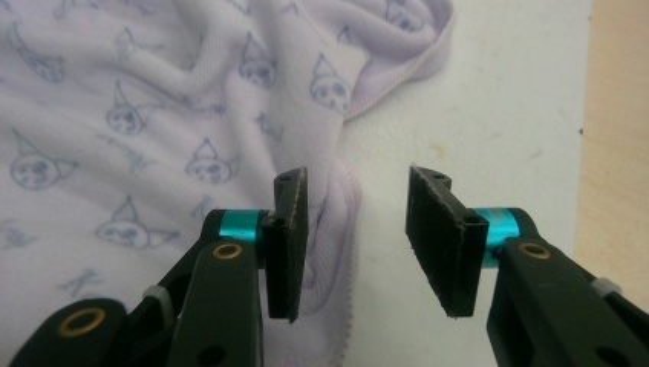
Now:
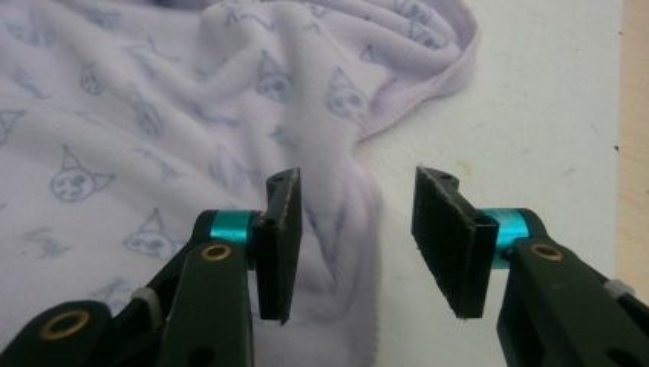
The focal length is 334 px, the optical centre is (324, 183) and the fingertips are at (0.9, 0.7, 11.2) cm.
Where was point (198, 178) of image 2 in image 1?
[170, 164]
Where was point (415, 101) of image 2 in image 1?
[391, 86]
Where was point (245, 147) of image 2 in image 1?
[226, 133]
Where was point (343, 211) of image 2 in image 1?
[324, 203]
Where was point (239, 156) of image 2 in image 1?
[219, 144]
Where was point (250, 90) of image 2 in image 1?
[233, 74]
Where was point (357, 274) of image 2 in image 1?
[335, 267]
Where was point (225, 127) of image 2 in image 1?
[205, 114]
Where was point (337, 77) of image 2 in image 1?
[320, 64]
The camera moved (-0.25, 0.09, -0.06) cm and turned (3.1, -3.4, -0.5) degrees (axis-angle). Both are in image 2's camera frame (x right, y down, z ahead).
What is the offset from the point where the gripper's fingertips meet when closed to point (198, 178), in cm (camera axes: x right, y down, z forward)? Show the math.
Match in image 1: (170, 164)
Lens distortion: small
Corrected for the turn = (170, 164) rotated by (-3.1, 3.4, 0.5) degrees = (194, 181)
Disparity in x = 194 - 198 = -4 px, too small to triangulate
Estimated depth ≈ 14.0 cm
Right of the camera = (x - centre x) · depth / focal length = (198 - 324) · 14.0 / 334 = -5.3 cm
Down from the camera = (y - centre y) · depth / focal length = (178 - 183) · 14.0 / 334 = -0.2 cm
Offset = (right, down, depth) - fingertips = (-5.3, -0.2, 14.0) - (0.9, 0.7, 11.2) = (-6.2, -0.9, 2.8) cm
Is that point where the fingertips would close? no
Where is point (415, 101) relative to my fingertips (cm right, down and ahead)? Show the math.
Match in image 1: (391, 86)
Lens distortion: small
Corrected for the turn = (391, 86) rotated by (-3.1, 3.4, 0.5) degrees = (412, 105)
Disparity in y = 105 - 101 = 4 px, too small to triangulate
Estimated depth ≈ 18.3 cm
Right of the camera = (x - centre x) · depth / focal length = (415 - 324) · 18.3 / 334 = 5.0 cm
Down from the camera = (y - centre y) · depth / focal length = (101 - 183) · 18.3 / 334 = -4.5 cm
Offset = (right, down, depth) - fingertips = (5.0, -4.5, 18.3) - (0.9, 0.7, 11.2) = (4.1, -5.2, 7.1) cm
Is that point where the fingertips would close? no
